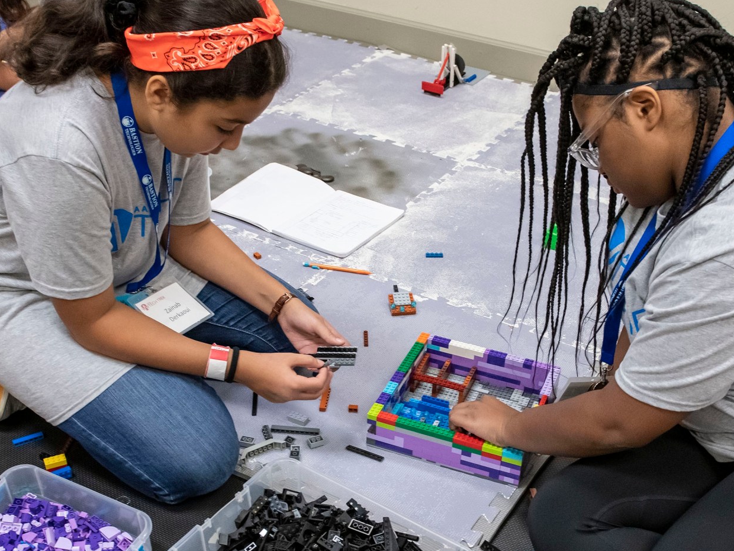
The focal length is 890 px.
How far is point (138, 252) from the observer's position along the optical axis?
6.79 feet

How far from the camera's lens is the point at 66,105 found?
5.72ft

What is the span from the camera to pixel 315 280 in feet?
9.30

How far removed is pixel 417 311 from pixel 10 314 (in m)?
1.22

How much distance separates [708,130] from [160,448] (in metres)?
1.26

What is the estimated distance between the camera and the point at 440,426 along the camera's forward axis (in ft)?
7.09

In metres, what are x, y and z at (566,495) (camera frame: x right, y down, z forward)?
(0.41, 0.45, 1.85)

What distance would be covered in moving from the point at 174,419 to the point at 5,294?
48cm

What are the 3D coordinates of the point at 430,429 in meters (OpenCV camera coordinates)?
(0.15, 0.37, 2.13)

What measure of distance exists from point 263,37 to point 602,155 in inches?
25.8

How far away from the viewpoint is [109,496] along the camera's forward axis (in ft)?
6.68

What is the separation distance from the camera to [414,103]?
4055 millimetres

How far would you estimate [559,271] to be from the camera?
1945mm

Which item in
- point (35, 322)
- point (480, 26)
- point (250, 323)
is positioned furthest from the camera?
point (480, 26)

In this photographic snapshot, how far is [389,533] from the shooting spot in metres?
1.87

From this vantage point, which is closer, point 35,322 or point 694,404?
point 694,404

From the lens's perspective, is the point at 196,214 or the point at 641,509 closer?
the point at 641,509

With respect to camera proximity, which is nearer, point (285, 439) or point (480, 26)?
point (285, 439)

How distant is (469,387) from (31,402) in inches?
43.5

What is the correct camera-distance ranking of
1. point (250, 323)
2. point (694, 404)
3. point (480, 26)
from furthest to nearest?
point (480, 26) > point (250, 323) > point (694, 404)

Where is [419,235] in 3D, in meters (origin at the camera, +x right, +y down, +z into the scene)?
(0.18, -0.14, 3.09)

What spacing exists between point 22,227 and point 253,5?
638 millimetres

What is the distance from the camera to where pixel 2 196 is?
6.15ft
